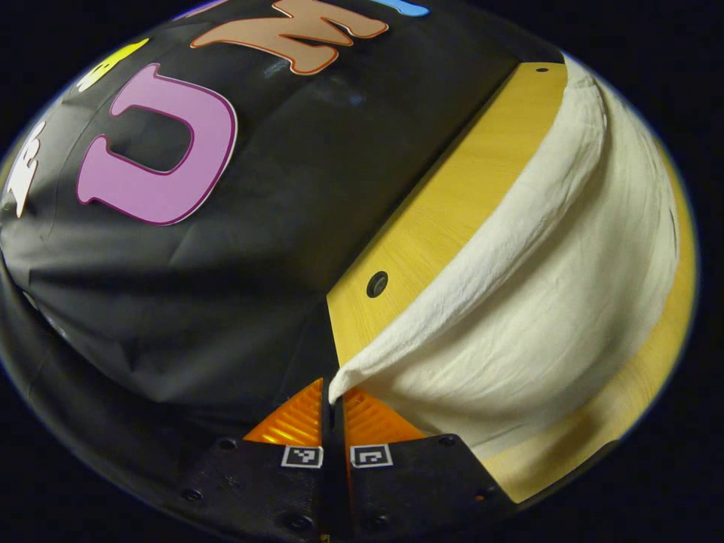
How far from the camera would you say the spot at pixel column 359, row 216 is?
Approximately 51.0 cm.

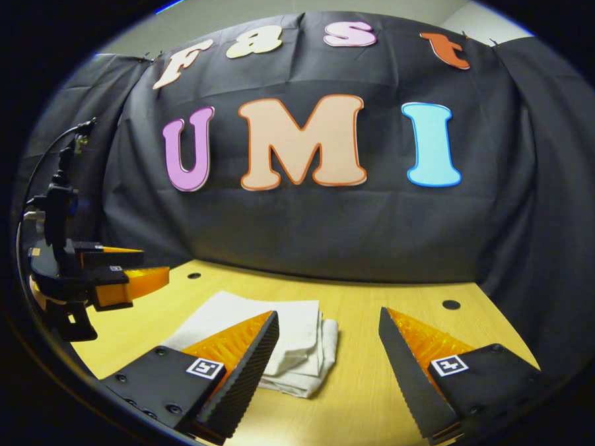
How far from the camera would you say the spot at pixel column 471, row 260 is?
Approximately 45.8 cm.

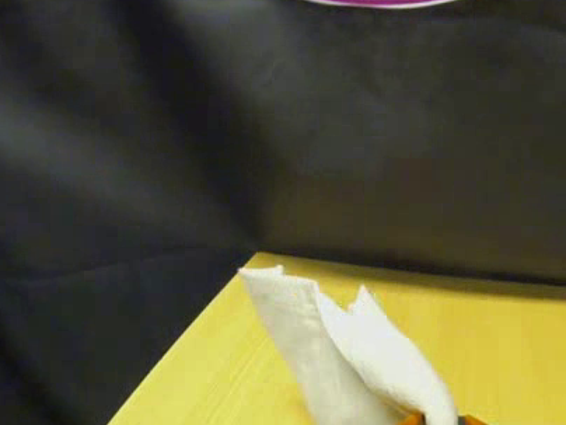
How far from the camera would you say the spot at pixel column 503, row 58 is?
Approximately 33.3 cm.

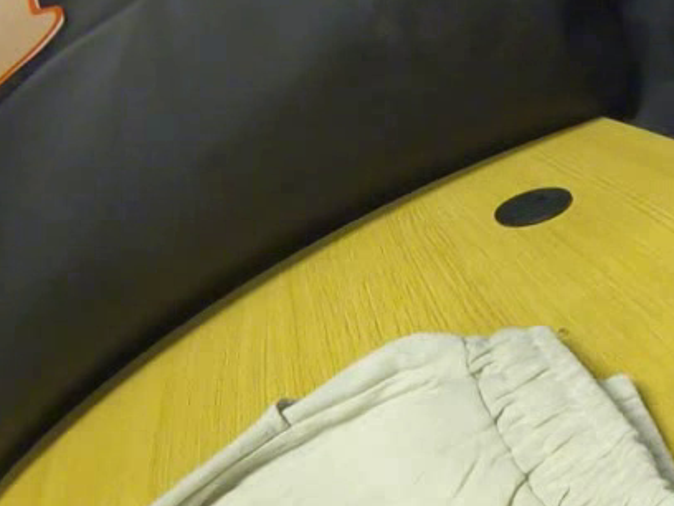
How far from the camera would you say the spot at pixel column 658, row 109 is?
Approximately 44.3 cm.

